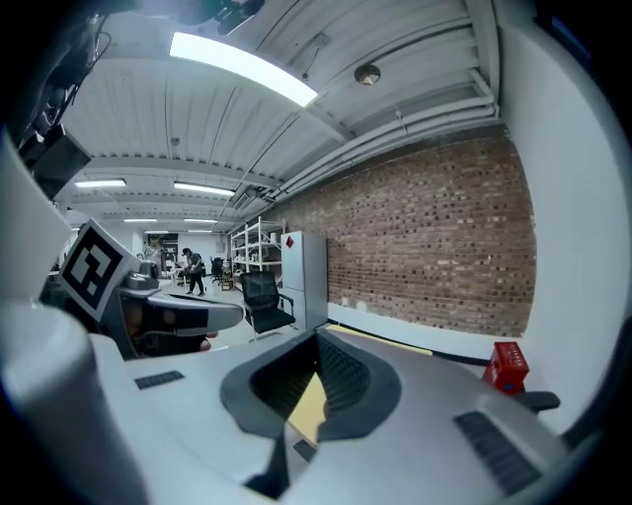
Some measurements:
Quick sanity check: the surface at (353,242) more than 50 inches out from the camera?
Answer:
Yep.
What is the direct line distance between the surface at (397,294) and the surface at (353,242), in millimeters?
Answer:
894 millimeters.
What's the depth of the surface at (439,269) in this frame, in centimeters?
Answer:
127.7 centimeters.
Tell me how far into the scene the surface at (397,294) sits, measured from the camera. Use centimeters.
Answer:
160.7 centimeters.
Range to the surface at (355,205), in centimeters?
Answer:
197.8 centimeters.
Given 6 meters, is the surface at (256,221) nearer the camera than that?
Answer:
Yep.
